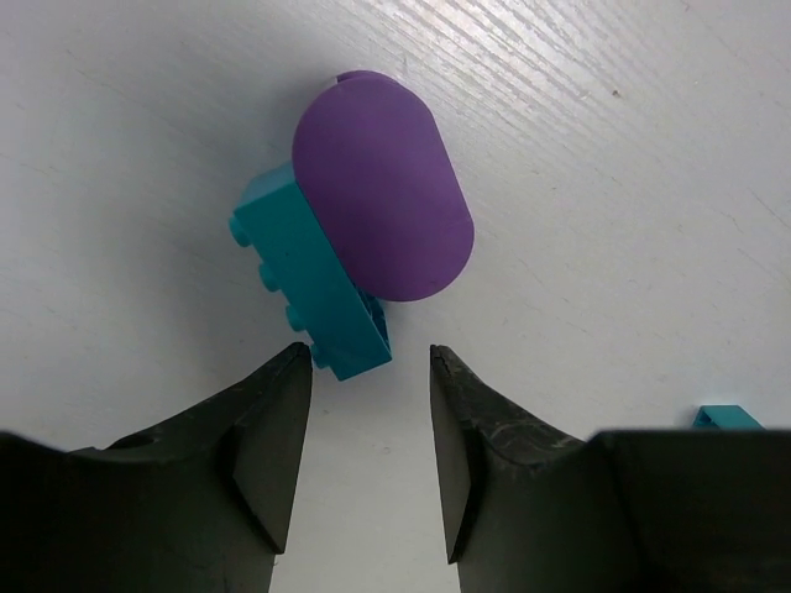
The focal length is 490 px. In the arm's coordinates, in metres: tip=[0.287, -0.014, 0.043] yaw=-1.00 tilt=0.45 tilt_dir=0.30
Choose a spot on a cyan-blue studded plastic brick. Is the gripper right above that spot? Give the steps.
Cyan-blue studded plastic brick: at (309, 290)
Where the gripper would land: (368, 351)
Offset right in the image ≈ -0.016 m
Offset up in the image ≈ 0.022 m
Image right, in the arm's axes = (cos(yaw), sin(yaw)) = (cos(-1.00), sin(-1.00)) = (0.540, -0.841)
Image up, in the arm's axes = (-sin(yaw), cos(yaw)) = (0.841, 0.540)
Move = offset right × image right + offset up × image up = -0.016 × (0.540, -0.841) + 0.022 × (0.841, 0.540) = (0.010, 0.025) m
Target = tip + move = (0.287, -0.014) + (0.010, 0.025) = (0.297, 0.011) m
Length of the move = √(0.010² + 0.025²) = 0.027 m
Lined up (within 0.02 m)? 0.027 ≥ 0.02, so no
